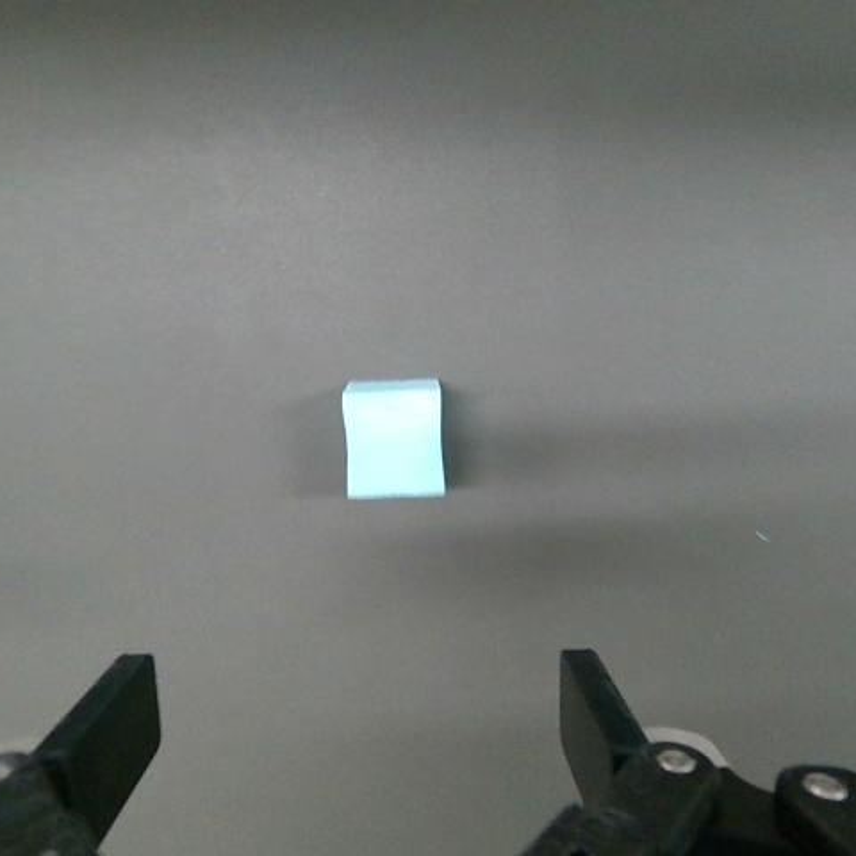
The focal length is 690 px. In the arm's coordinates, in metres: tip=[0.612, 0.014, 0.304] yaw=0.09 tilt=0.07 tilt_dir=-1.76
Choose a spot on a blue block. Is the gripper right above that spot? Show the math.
Blue block: at (393, 418)
Where the gripper would land: (395, 479)
Error right in the picture ≈ -0.001 m
Error up in the picture ≈ 0.036 m
Picture right, in the arm's axes = (cos(yaw), sin(yaw)) = (cos(0.09), sin(0.09)) = (0.996, 0.090)
Picture up, in the arm's axes = (-sin(yaw), cos(yaw)) = (-0.090, 0.996)
Move = error right × picture right + error up × picture up = -0.001 × (0.996, 0.090) + 0.036 × (-0.090, 0.996) = (-0.004, 0.036) m
Target = tip + move = (0.612, 0.014) + (-0.004, 0.036) = (0.608, 0.050) m
Length of the move = √((-0.004)² + 0.036²) = 0.036 m
Lined up (within 0.02 m)? 0.036 ≥ 0.02, so no
